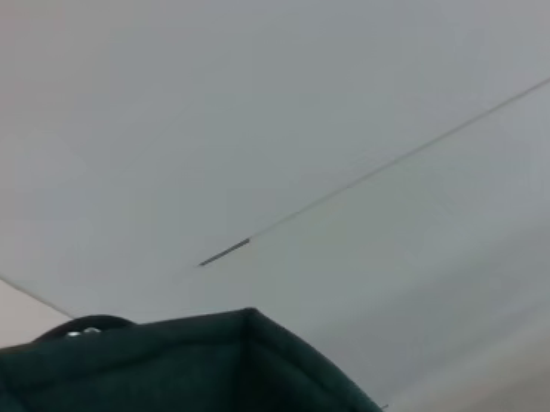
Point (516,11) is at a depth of 55.2 cm.
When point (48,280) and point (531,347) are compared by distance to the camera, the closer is point (48,280).
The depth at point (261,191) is 62.1 cm.
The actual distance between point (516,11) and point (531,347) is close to 87.8 cm.
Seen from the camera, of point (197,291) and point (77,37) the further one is point (197,291).
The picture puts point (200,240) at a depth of 64.6 cm.
